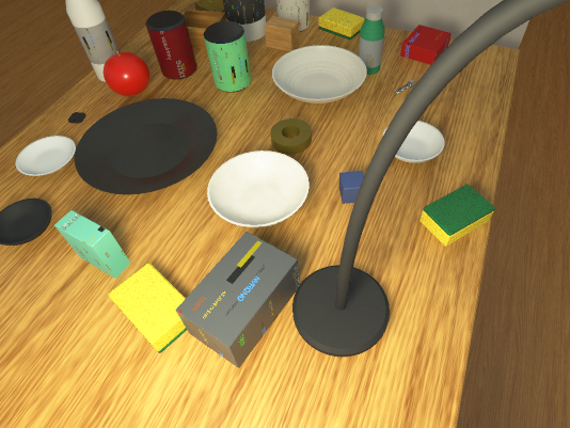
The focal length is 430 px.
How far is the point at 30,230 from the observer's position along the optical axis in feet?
2.147

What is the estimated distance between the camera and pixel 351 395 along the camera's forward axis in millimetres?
477

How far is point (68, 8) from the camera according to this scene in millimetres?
782

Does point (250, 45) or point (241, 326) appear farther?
point (250, 45)

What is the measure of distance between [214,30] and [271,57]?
167mm

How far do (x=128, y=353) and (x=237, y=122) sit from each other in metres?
0.439

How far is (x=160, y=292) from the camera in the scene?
0.538 meters

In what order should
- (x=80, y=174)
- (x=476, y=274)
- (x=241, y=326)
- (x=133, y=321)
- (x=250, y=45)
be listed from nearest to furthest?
(x=241, y=326)
(x=133, y=321)
(x=476, y=274)
(x=80, y=174)
(x=250, y=45)

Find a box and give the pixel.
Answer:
(240, 298)

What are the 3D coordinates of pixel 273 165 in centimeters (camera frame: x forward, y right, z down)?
(68.3, -1.8, -7.7)

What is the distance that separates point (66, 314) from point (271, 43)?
0.666m

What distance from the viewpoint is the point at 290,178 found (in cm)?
66.9

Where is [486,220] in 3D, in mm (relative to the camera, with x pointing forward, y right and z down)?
(600, 289, 9)

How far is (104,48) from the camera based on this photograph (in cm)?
84.0

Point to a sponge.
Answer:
(151, 306)

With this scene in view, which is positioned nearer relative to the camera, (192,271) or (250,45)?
(192,271)

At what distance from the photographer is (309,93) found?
820 millimetres

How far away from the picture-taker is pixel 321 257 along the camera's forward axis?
1.945ft

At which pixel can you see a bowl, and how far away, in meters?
(45, 156), 0.755 meters

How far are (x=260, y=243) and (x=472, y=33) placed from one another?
0.366m
